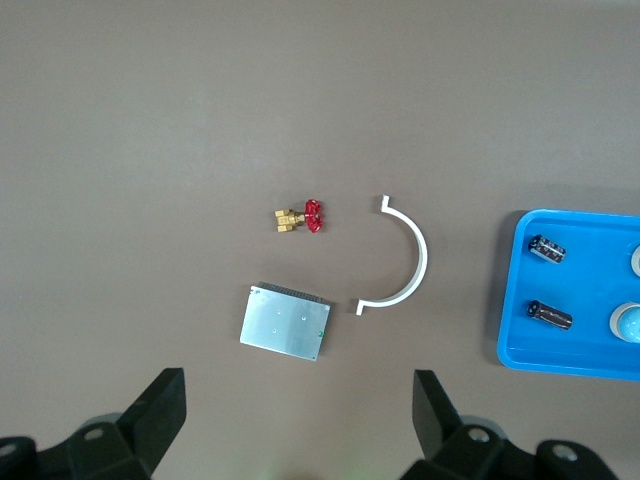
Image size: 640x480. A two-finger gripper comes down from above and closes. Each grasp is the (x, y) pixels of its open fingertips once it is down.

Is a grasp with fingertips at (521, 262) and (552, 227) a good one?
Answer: Yes

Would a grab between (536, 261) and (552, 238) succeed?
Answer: Yes

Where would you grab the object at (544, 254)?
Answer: [[534, 261], [550, 235]]

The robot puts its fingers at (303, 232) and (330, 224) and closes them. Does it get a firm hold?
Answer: Yes

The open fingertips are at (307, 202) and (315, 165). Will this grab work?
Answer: No

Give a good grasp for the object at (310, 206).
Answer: [[300, 217], [326, 214]]

